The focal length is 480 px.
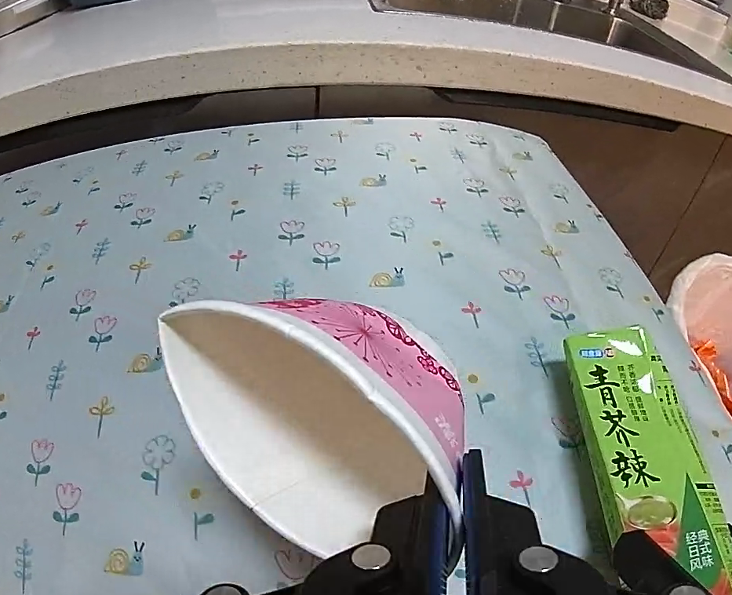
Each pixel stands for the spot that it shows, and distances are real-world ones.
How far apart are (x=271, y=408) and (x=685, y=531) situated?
15.6cm

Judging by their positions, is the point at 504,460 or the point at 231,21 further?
the point at 231,21

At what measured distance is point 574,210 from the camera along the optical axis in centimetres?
32.4

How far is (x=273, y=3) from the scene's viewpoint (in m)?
0.469

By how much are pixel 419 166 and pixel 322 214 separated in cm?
9.2

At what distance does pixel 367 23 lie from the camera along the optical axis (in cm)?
40.9

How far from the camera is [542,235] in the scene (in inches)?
11.86

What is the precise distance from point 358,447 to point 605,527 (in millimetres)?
117

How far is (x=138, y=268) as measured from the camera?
0.886 ft

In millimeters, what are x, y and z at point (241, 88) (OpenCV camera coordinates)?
(-113, -179, 382)

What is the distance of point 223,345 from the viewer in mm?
135

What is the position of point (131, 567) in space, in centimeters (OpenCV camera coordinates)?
(-10.0, 10.3, 15.6)

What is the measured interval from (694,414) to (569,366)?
3.37 inches

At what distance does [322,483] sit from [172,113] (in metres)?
0.366

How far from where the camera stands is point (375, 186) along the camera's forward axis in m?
0.330

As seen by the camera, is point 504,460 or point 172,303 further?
point 172,303

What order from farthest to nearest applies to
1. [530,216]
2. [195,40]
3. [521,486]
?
[195,40] > [530,216] > [521,486]

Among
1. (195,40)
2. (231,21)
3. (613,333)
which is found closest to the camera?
(613,333)

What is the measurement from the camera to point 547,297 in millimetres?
261

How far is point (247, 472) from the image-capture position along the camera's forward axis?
0.476 feet

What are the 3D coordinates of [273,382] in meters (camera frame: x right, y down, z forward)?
(-0.028, 0.025, 0.140)

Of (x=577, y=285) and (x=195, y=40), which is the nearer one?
(x=577, y=285)

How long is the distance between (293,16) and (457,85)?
18.3 cm
